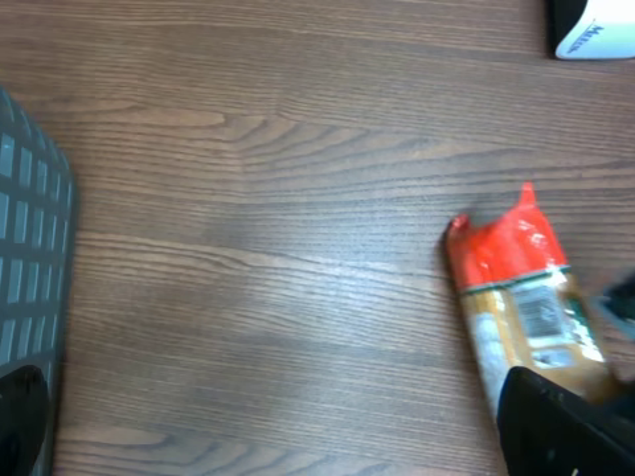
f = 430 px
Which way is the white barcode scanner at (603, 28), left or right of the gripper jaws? right
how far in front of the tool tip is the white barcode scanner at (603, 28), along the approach 12.8 inches
